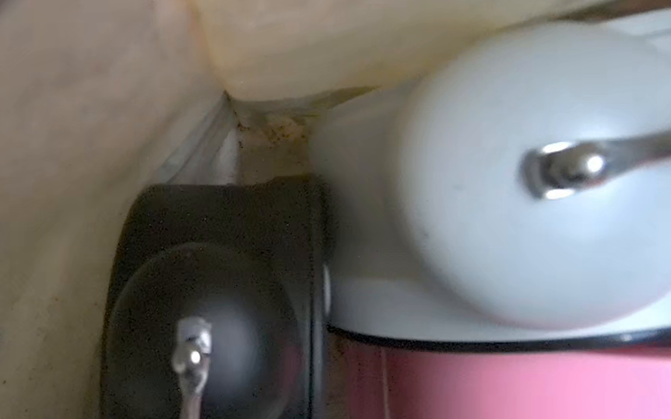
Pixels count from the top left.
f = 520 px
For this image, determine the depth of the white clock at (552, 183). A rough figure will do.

0.09 metres

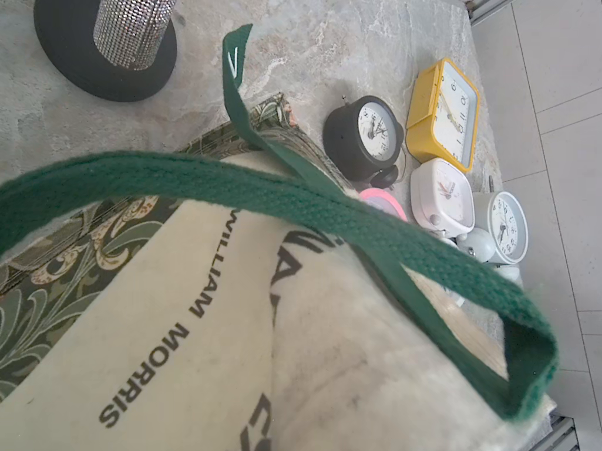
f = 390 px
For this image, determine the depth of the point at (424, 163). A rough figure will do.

0.55 metres

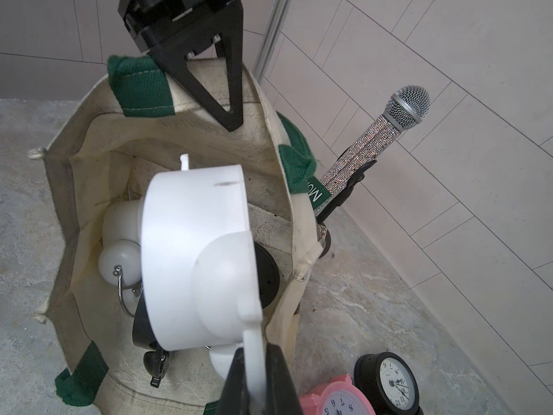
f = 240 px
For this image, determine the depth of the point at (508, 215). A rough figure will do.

0.47 metres

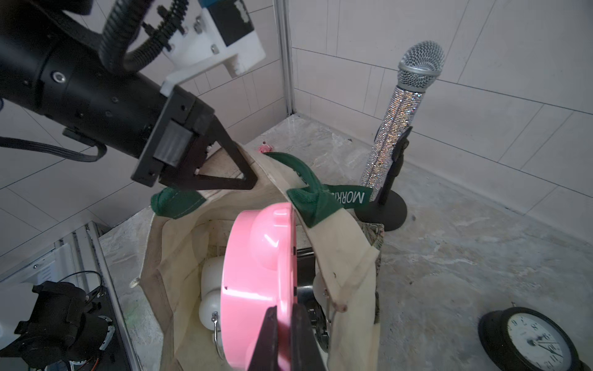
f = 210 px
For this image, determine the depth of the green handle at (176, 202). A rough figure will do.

0.20 metres

